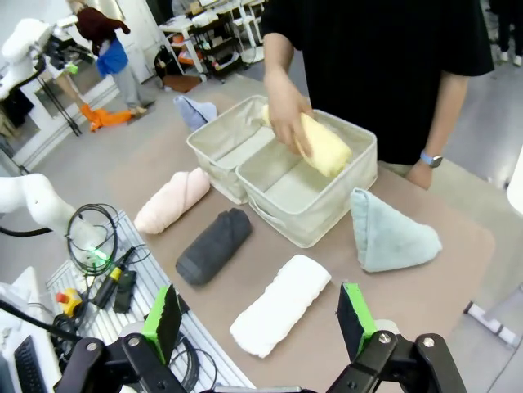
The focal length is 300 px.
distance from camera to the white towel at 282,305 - 0.527m
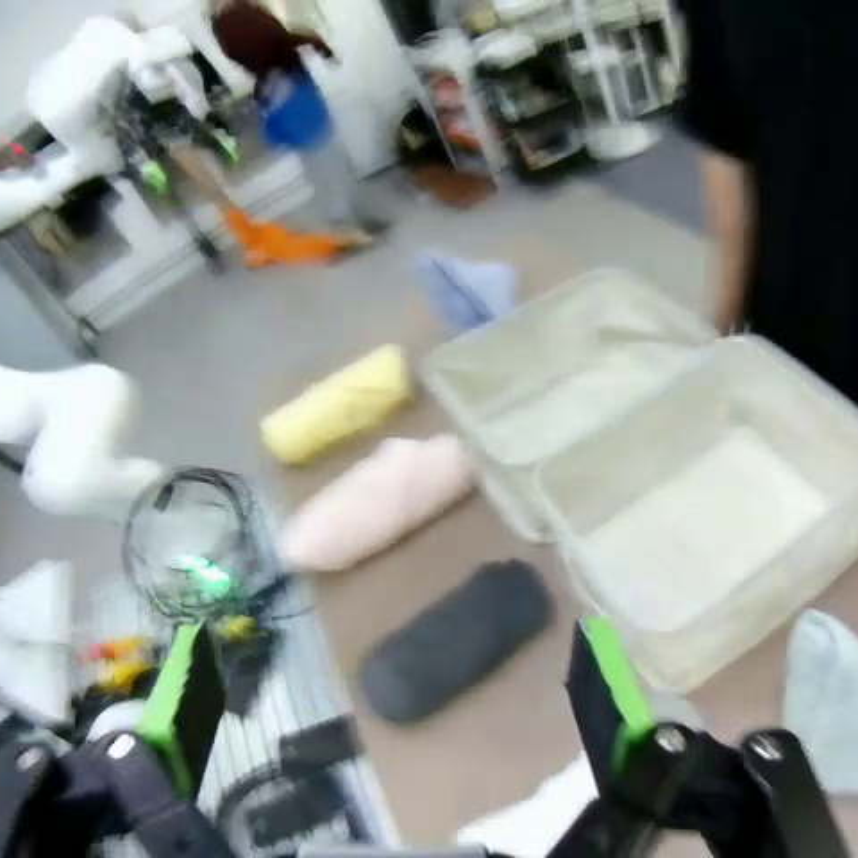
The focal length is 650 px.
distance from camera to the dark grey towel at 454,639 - 0.591m
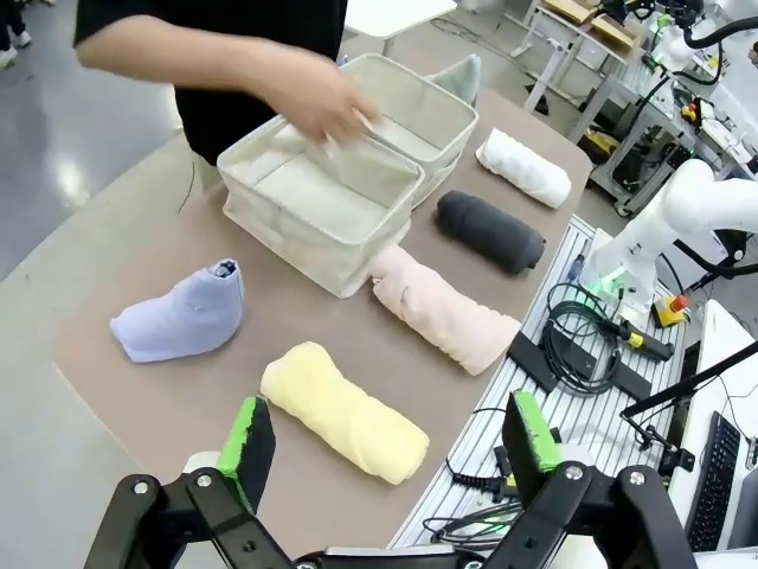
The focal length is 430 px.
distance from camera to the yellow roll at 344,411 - 0.528m
